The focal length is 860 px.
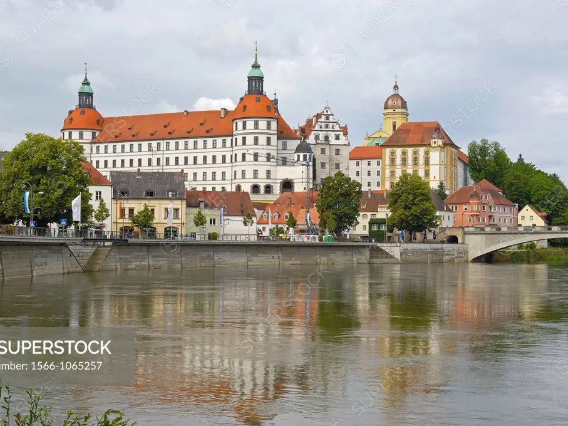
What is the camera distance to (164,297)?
4839 cm

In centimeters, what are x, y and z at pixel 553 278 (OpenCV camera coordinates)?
(2219, 538, 7091)

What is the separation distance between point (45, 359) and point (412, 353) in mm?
11670

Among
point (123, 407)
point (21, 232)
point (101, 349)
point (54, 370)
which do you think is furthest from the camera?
point (21, 232)

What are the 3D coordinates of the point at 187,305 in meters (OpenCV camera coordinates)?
(-4.93, 4.73, 43.88)

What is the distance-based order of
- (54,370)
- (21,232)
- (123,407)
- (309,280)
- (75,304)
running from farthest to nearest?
1. (309,280)
2. (21,232)
3. (75,304)
4. (54,370)
5. (123,407)

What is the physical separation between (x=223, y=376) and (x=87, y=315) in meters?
15.9

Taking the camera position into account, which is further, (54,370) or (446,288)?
(446,288)

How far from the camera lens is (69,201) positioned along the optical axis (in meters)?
72.7

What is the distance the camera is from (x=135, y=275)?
222ft

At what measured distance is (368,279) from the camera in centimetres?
7216

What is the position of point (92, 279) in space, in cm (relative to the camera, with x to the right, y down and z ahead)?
(-1365, 472, 6121)

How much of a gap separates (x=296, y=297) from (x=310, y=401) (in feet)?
97.3

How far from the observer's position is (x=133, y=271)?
241ft

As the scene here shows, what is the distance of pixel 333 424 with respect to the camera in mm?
19000

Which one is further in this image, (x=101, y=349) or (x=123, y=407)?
(x=101, y=349)

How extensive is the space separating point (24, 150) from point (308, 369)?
173 feet

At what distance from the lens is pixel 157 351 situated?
27918 millimetres

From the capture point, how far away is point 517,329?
35438 millimetres

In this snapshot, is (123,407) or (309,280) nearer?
(123,407)

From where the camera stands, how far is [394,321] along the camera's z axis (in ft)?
125

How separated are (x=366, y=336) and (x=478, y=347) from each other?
4.40 meters

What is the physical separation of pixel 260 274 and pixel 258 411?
55.7 metres
